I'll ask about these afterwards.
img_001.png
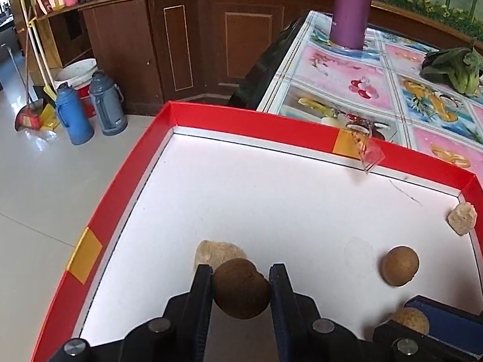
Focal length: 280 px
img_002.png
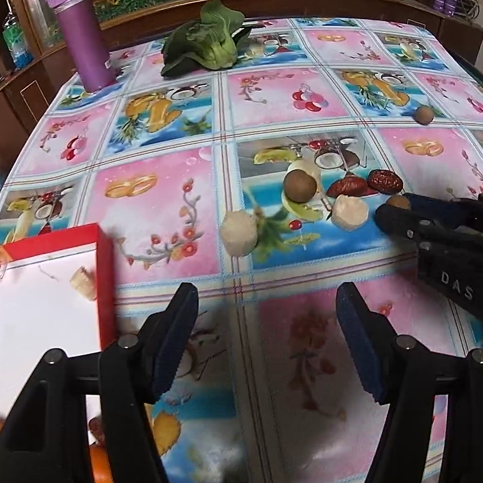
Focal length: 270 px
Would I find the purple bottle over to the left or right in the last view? left
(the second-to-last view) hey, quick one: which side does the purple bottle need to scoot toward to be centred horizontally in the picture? left
